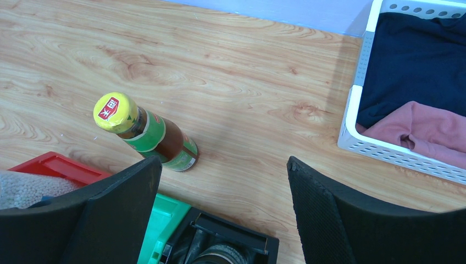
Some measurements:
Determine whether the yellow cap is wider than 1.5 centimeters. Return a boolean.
True

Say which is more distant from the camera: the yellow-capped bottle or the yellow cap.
The yellow-capped bottle.

